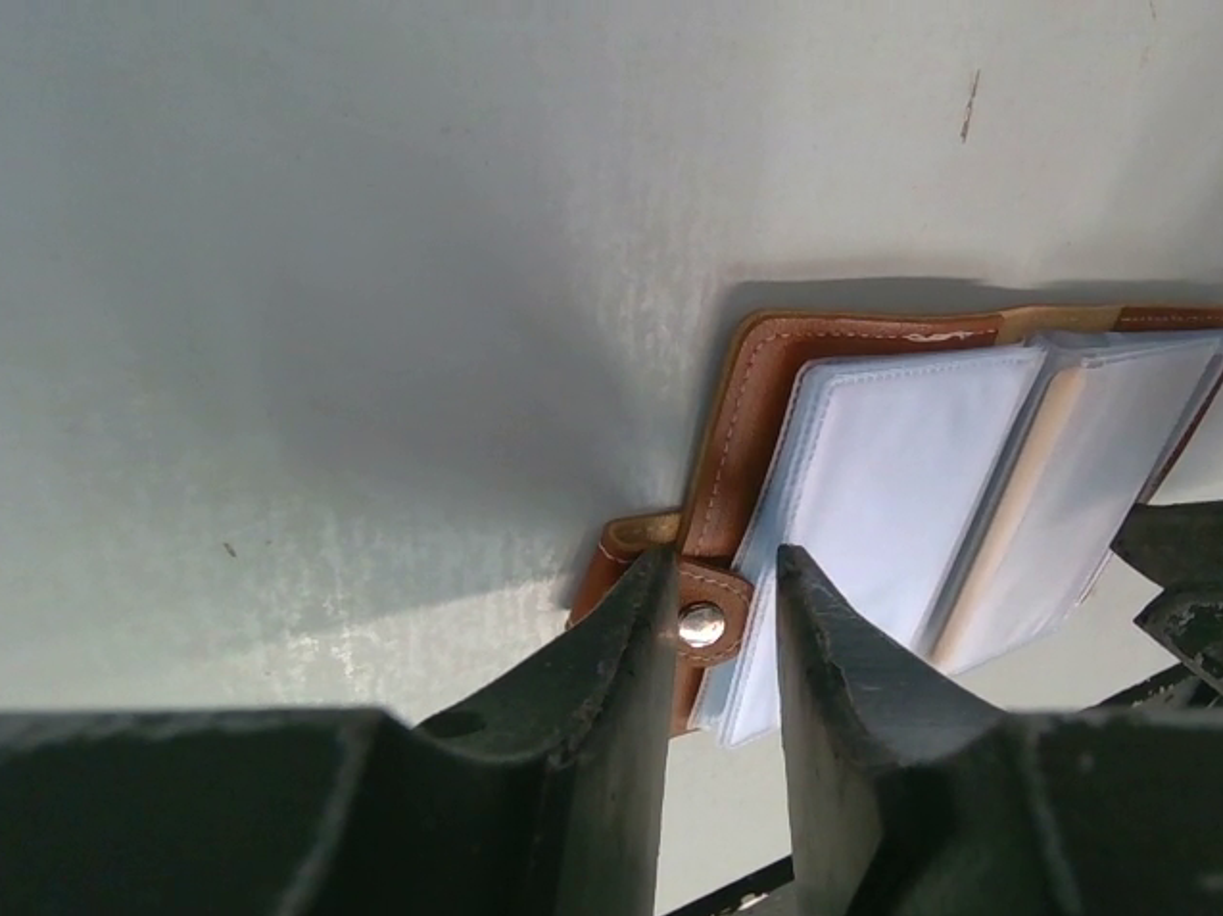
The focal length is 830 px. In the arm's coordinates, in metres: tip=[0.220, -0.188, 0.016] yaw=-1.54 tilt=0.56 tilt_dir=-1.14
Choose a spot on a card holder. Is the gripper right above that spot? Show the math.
Card holder: at (780, 340)
Going straight down, the gripper lands at: (710, 546)
Gap right in the image ≈ 0.014 m
Gap up in the image ≈ 0.039 m
Image right, in the arm's axes = (cos(yaw), sin(yaw)) = (cos(-1.54), sin(-1.54)) = (0.031, -1.000)
Image up, in the arm's axes = (-sin(yaw), cos(yaw)) = (1.000, 0.031)
Move = gap right × image right + gap up × image up = 0.014 × (0.031, -1.000) + 0.039 × (1.000, 0.031) = (0.039, -0.013) m
New position = tip + move = (0.220, -0.188) + (0.039, -0.013) = (0.259, -0.201) m
Distance to move = √(0.039² + (-0.013)²) = 0.041 m
Lined up (within 0.02 m)? 0.041 ≥ 0.02, so no
